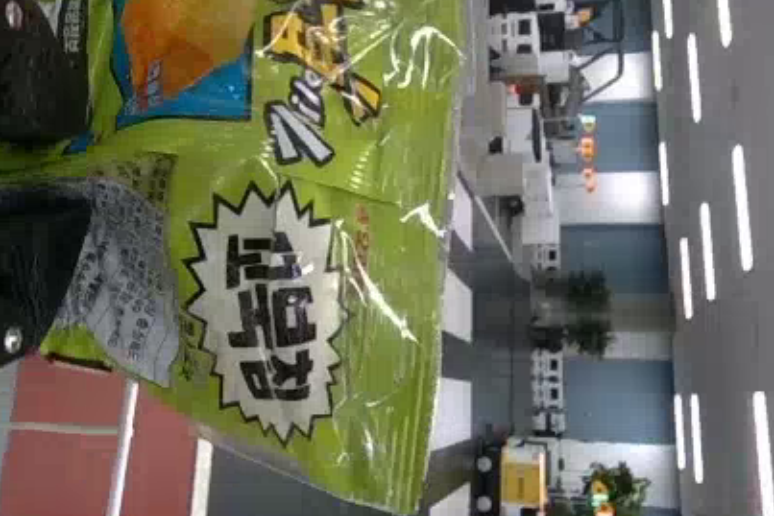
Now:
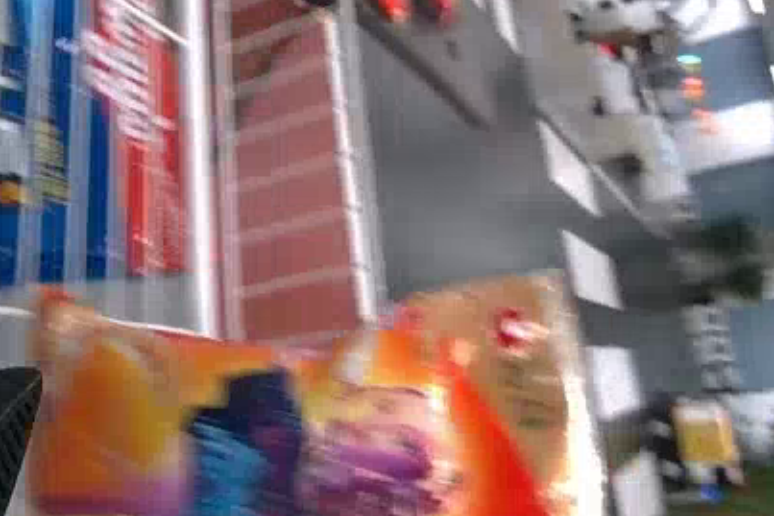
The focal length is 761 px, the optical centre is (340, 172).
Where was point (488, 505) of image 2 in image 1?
out of view
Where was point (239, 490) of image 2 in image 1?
out of view
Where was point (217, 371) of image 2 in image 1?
out of view
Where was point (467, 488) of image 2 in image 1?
out of view
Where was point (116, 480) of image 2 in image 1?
out of view
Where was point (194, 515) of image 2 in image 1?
out of view
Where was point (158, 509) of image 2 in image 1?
out of view
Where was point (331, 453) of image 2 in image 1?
out of view
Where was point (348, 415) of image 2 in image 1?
out of view
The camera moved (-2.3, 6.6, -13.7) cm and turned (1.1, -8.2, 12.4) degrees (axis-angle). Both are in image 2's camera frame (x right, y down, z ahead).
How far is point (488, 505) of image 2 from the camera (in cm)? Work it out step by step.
In image 1: out of view, so can't triangulate
Estimated depth ≈ 23.9 cm
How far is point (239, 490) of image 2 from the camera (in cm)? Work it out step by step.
In image 1: out of view, so can't triangulate
Estimated depth ≈ 23.0 cm
